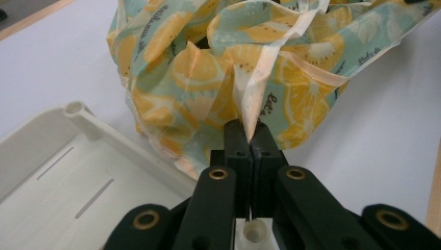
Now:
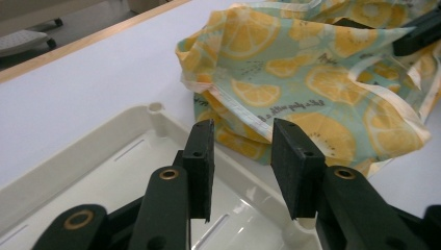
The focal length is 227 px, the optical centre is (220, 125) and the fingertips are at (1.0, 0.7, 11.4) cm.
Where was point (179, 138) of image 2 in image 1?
[111, 140]
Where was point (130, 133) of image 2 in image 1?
[54, 142]
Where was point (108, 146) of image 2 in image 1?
[25, 163]
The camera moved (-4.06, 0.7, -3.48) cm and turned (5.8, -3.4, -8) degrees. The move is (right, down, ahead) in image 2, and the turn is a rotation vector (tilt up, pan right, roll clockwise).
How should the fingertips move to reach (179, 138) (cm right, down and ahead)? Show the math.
Same point in image 1: (111, 140)
Lens distortion: small
Corrected for the turn = (111, 140) rotated by (-5.8, 3.4, 8) degrees = (124, 148)
Disparity in x = 124 − 179 = -55 px
Pixels from centre = 124 − 220 = -96 px
Depth = (focal length × move right − pixels from centre × move ahead) / disparity = (227 × (-4.06) − (-96) × (-3.48)) / (-55) = (-921.62 − 334.08) / (-55) = -1255.7 / (-55) = 22.8 cm
Right of the camera = (x − centre x) × depth / focal length = (179 − 220) × 22.8 / 227 = -4.1 cm
Down from the camera = (y − centre y) × depth / focal length = (138 − 125) × 22.8 / 227 = 1.3 cm
Offset = (right, down, depth) − fingertips = (-4.1, 1.3, 22.8) − (1.0, 0.7, 11.4) = (-5.1, 0.6, 11.4) cm
Between the fingers? no
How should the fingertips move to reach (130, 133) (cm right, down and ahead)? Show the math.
Same point in image 1: (54, 142)
Lens distortion: small
Corrected for the turn = (54, 142) rotated by (-5.8, 3.4, 8) degrees = (70, 142)
Disparity in x = 70 − 130 = -60 px
Pixels from centre = 70 − 220 = -150 px
Depth = (focal length × move right − pixels from centre × move ahead) / disparity = (227 × (-4.06) − (-150) × (-3.48)) / (-60) = (-921.62 − 522) / (-60) = -1443.62 / (-60) = 24.1 cm
Right of the camera = (x − centre x) × depth / focal length = (130 − 220) × 24.1 / 227 = -9.6 cm
Down from the camera = (y − centre y) × depth / focal length = (133 − 125) × 24.1 / 227 = 0.8 cm
Offset = (right, down, depth) − fingertips = (-9.6, 0.8, 24.1) − (1.0, 0.7, 11.4) = (-10.6, 0.1, 12.7) cm
Between the fingers? no
